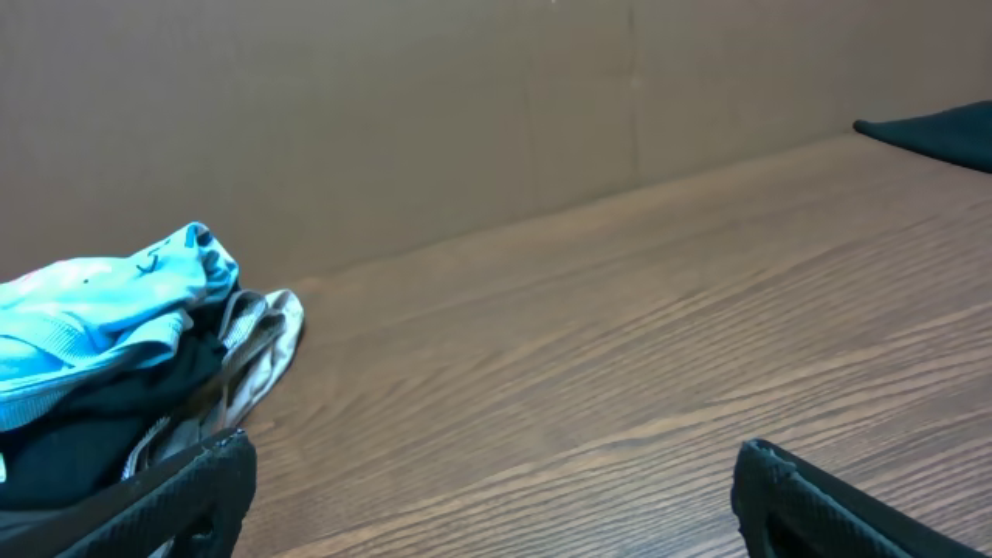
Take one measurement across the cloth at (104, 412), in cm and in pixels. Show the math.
Physical span ≈ 4.6 cm
Edge pixels: (88, 382), (126, 454)
Apparent span = √((126 - 88)² + (454 - 382)²) = 81 px
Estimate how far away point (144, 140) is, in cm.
49.5
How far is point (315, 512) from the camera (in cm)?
30.4
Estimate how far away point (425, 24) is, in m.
0.52
